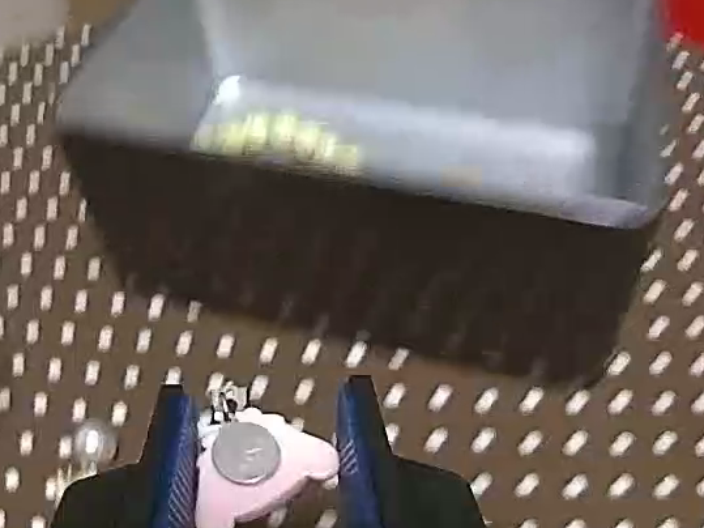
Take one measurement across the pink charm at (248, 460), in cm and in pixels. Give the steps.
True span ≈ 1.6 cm
Endpoints: (225, 420), (276, 507)
Span in the image = √((276 - 225)² + (507 - 420)²) = 101 px
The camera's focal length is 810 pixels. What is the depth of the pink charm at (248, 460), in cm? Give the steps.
Distance = focal length · true span / span in the image = 810 · 1.6 / 101 = 12.8 cm
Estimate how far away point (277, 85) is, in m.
0.282
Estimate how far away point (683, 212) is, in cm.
22.8
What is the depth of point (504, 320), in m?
0.185
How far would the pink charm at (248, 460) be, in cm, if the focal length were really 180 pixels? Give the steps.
Distance = focal length · true span / span in the image = 180 · 1.6 / 101 = 2.9 cm
